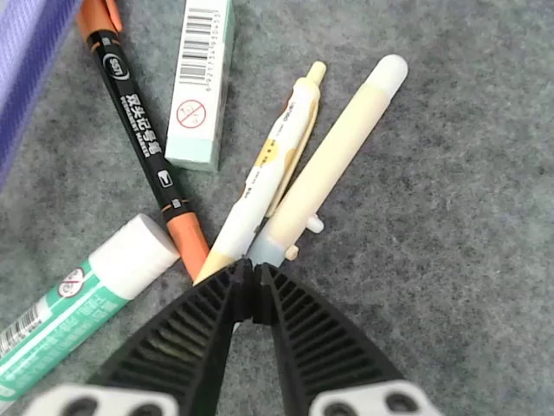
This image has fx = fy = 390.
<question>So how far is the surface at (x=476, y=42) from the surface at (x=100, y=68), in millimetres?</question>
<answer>Looks like 140 millimeters.</answer>
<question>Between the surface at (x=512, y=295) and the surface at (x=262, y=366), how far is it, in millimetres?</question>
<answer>87 millimeters</answer>
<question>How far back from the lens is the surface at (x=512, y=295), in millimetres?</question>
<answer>Somewhere near 131 millimeters.</answer>
